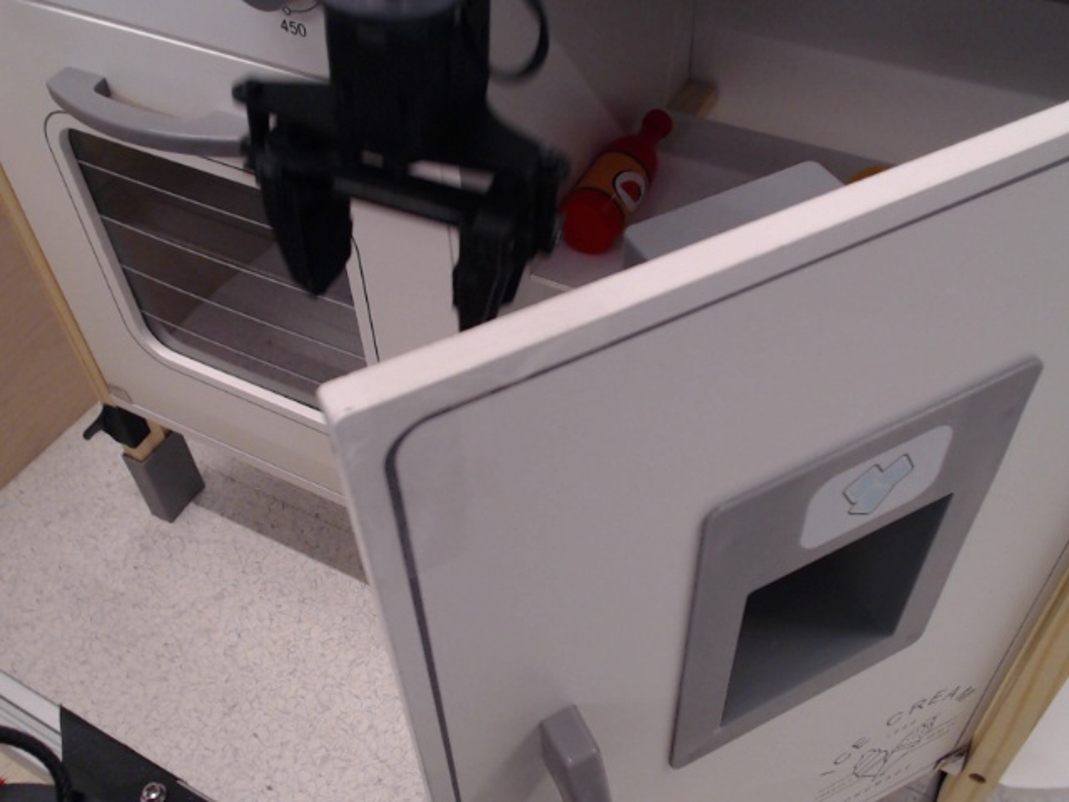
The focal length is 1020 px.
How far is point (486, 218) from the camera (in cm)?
28.5
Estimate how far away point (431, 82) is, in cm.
26.8
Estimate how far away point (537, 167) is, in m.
0.28
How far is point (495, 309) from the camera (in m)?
0.31
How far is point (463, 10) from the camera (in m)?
0.27
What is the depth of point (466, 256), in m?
0.29
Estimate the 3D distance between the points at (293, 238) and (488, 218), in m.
0.07
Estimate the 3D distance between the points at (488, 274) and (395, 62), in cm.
6.5
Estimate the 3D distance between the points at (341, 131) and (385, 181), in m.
0.02
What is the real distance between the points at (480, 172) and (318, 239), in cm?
7.2
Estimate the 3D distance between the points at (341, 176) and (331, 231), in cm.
3.1
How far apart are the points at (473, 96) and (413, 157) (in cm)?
3.4
